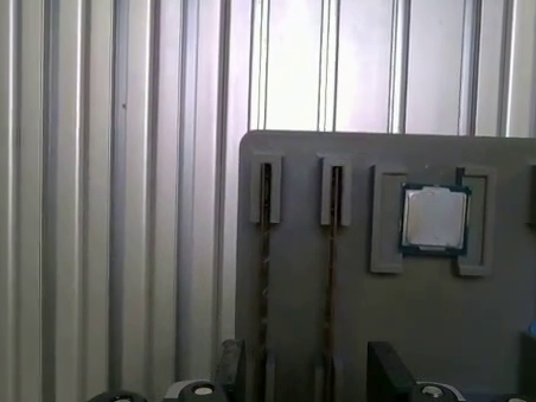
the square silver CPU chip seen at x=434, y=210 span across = 3.4 centimeters
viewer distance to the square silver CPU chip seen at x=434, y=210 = 24.5 centimeters
